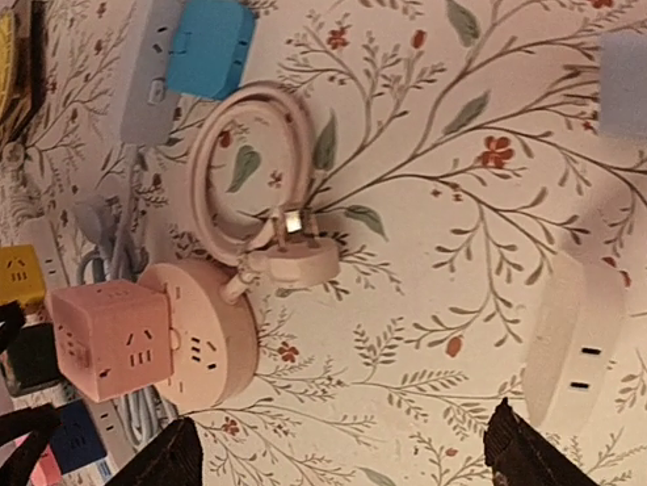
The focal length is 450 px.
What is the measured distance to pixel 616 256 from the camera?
163mm

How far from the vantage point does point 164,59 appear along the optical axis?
0.271 meters

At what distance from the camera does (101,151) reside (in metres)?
0.360

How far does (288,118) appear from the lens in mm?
243

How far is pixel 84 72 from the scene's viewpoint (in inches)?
14.80

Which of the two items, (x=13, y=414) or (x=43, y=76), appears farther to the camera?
(x=43, y=76)

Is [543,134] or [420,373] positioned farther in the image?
[420,373]

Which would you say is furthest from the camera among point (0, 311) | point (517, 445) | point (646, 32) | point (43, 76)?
point (43, 76)

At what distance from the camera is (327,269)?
0.216 meters

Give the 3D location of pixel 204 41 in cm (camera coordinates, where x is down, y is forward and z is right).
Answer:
(-12.4, 25.3, -7.6)

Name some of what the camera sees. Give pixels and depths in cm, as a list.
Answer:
- socket [208,340]: 25.9 cm
- white adapter [571,346]: 12.8 cm
- cube [110,340]: 23.9 cm

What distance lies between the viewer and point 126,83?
0.859 ft

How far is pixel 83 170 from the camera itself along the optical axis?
38.2cm

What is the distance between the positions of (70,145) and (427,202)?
367 millimetres

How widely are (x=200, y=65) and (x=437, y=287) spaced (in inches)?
7.55

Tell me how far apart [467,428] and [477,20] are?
7.92 inches

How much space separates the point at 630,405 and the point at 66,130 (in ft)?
1.664

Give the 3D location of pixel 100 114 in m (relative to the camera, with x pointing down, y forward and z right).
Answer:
(-0.113, 0.360, -0.203)
